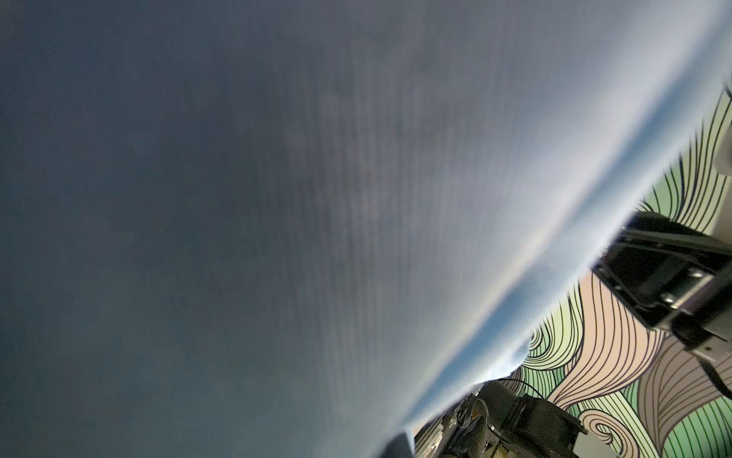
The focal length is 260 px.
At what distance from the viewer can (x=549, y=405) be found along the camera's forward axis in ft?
1.353

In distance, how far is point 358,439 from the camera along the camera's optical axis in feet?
0.208

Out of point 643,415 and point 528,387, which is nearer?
point 643,415

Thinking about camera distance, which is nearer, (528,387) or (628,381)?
(628,381)

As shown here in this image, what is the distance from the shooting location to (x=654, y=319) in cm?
17.6

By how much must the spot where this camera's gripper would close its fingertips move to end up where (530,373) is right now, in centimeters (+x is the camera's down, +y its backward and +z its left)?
(30.9, -61.7, -47.6)

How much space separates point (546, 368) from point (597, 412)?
0.395 ft

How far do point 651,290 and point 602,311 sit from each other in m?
0.536

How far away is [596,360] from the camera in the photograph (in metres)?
0.599

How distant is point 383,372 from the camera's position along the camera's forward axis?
95mm

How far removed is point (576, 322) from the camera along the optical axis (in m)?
0.611

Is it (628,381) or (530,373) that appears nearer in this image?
(628,381)

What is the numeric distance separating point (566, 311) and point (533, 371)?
19.6cm

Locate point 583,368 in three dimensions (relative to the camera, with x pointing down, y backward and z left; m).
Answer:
(0.303, -0.620, -0.543)

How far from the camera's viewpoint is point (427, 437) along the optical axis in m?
0.370

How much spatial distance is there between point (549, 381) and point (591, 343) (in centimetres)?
15.5

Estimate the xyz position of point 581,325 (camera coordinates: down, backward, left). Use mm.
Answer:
(200, -606, -525)

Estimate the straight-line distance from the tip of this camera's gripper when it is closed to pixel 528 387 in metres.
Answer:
0.863

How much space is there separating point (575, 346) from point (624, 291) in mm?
588

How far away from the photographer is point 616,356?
571mm

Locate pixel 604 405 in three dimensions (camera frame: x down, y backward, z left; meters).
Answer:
(0.376, -0.603, -0.578)

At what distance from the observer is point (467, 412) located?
1.354ft

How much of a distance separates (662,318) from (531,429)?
1.016 ft
